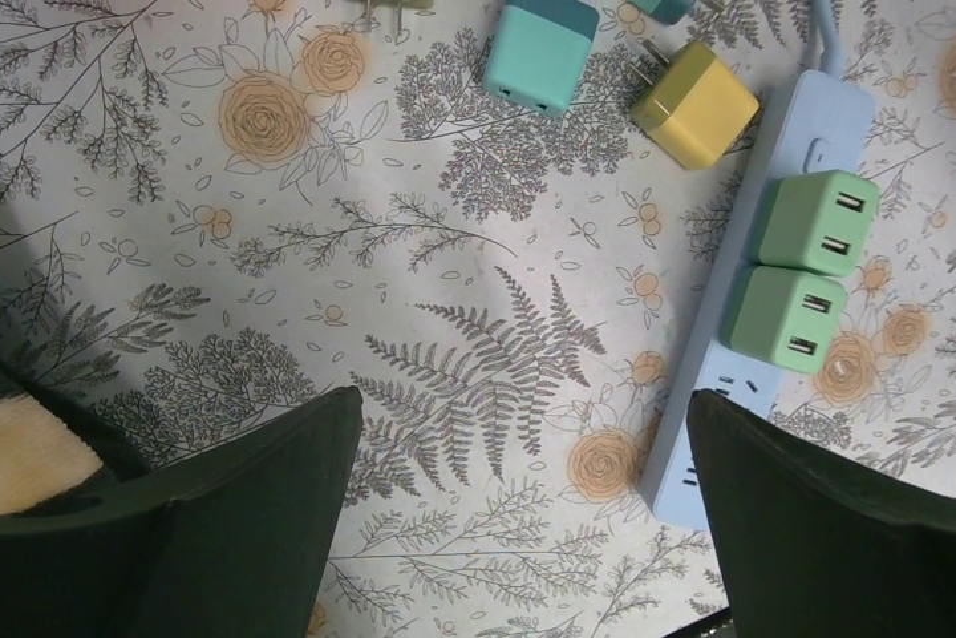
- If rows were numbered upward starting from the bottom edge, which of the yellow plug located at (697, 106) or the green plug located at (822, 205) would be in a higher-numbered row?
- the yellow plug
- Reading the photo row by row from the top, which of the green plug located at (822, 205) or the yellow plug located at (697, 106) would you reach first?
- the yellow plug
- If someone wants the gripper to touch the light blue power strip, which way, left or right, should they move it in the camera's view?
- right
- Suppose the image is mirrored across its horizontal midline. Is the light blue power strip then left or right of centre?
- right
